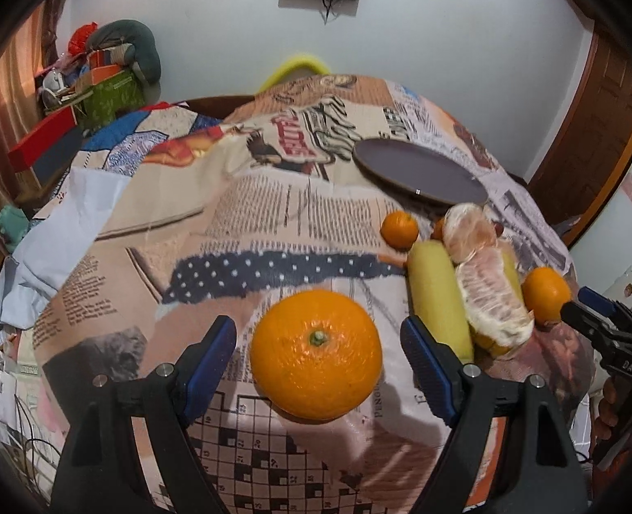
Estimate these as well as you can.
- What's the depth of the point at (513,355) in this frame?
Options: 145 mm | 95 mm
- 145 mm
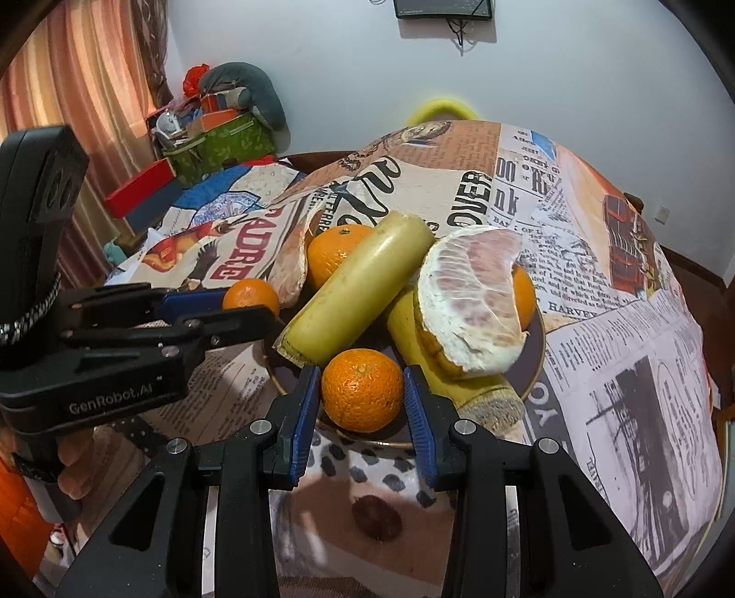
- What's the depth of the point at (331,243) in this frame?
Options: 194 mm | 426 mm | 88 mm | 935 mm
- 194 mm
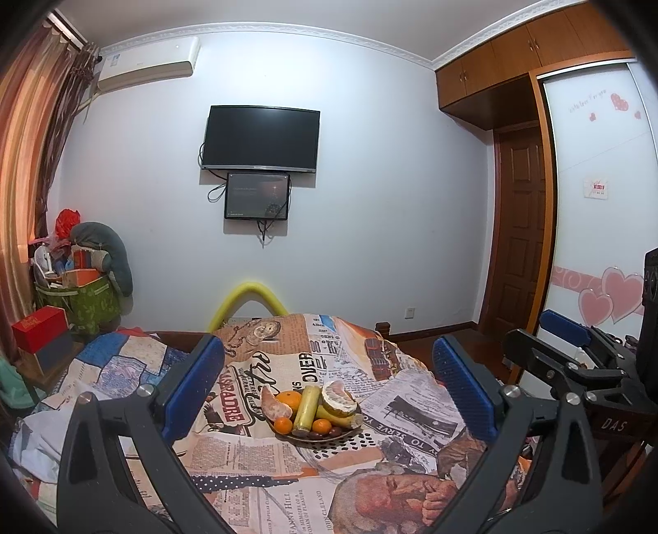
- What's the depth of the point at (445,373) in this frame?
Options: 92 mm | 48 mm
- 92 mm
